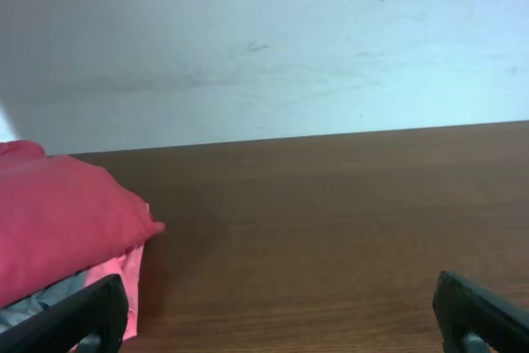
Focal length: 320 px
Q1. How far is the fingertip position from the fabric located at [57, 220]? Answer in millimetres. A rough figure will do. Write numbers in words.
A1. two hundred twenty-two millimetres

